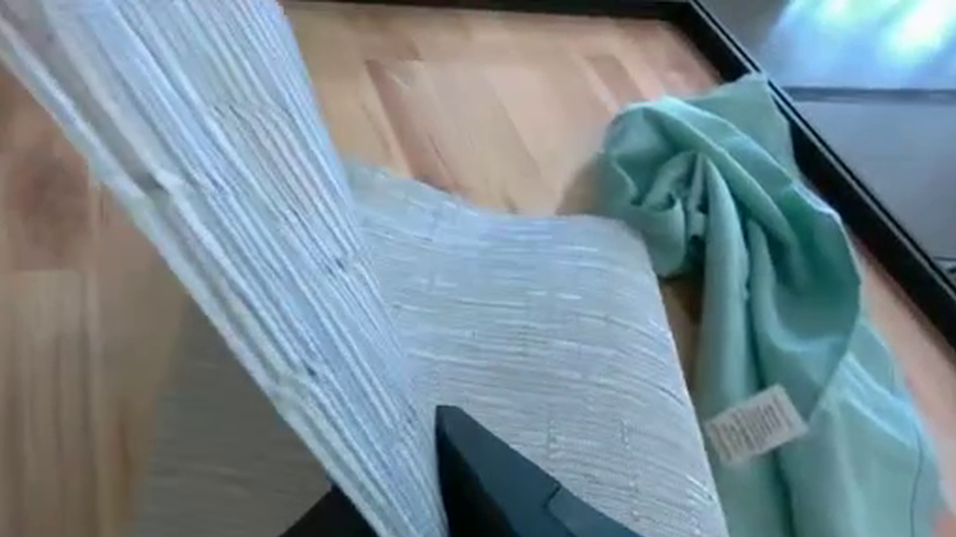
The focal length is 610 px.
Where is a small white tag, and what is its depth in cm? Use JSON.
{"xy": [757, 425], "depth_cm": 27.7}
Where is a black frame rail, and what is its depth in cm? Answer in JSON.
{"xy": [938, 297], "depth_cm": 40.7}
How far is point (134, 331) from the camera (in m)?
0.27
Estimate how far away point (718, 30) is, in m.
0.52
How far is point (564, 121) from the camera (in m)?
0.43
